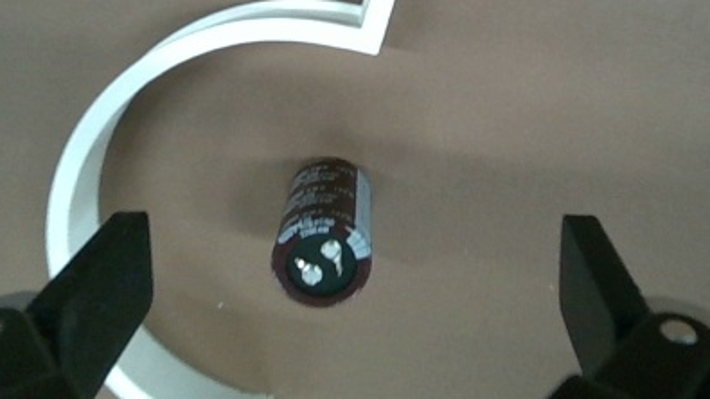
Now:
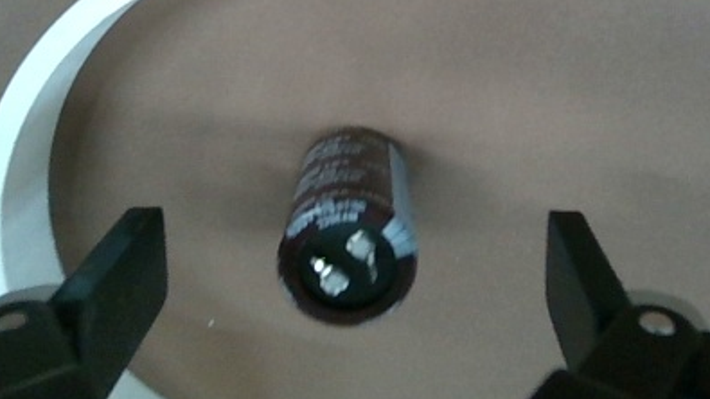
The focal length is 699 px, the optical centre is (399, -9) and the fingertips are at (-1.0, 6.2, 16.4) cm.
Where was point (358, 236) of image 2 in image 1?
[329, 243]
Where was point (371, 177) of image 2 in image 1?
[340, 199]
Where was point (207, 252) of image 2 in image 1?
[218, 250]
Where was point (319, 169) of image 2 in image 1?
[302, 193]
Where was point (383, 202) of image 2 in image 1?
[348, 218]
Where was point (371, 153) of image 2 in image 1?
[342, 180]
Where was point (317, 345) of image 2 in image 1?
[300, 323]
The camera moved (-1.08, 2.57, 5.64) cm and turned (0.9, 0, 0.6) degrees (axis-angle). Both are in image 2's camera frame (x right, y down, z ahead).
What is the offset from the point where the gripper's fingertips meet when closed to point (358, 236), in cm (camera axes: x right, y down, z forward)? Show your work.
Same point in image 1: (329, 243)
Lens distortion: small
With the camera's turn undone = (329, 243) rotated by (-0.9, 0, -0.6) degrees = (331, 256)
Disparity in x = 331 − 358 = -27 px
Pixels from centre = 331 − 399 = -68 px
Depth = (focal length × move right − pixels from centre × move ahead) / disparity = (699 × (-1.08) − (-68) × 5.64) / (-27) = (-754.92 − (-383.52)) / (-27) = -371.4 / (-27) = 13.8 cm
Right of the camera = (x − centre x) × depth / focal length = (358 − 399) × 13.8 / 699 = -0.8 cm
Down from the camera = (y − centre y) × depth / focal length = (236 − (-9)) × 13.8 / 699 = 4.8 cm
From the fingertips = (right, down, depth) − fingertips = (-0.8, 4.8, 13.8) − (-1.0, 6.2, 16.4) = (0.2, -1.4, -2.6) cm
If I closed now, would that point be between the fingertips? maybe
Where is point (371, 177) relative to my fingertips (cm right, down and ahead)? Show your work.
Same point in image 1: (340, 199)
Lens distortion: small
With the camera's turn undone = (340, 199) rotated by (-0.9, 0, -0.6) degrees = (342, 212)
Disparity in y = 212 − 177 = 35 px
Pixels from centre = 212 − (-9) = 221 px
Depth = (focal length × move down − pixels from centre × move ahead) / disparity = (699 × 2.57 − 221 × 5.64) / 35 = (1796.43 − 1246.44) / 35 = 549.99 / 35 = 15.7 cm
Right of the camera = (x − centre x) × depth / focal length = (371 − 399) × 15.7 / 699 = -0.6 cm
Down from the camera = (y − centre y) × depth / focal length = (177 − (-9)) × 15.7 / 699 = 4.2 cm
From the fingertips = (right, down, depth) − fingertips = (-0.6, 4.2, 15.7) − (-1.0, 6.2, 16.4) = (0.4, -2.0, -0.7) cm
If I closed now, would that point be between the fingertips? no
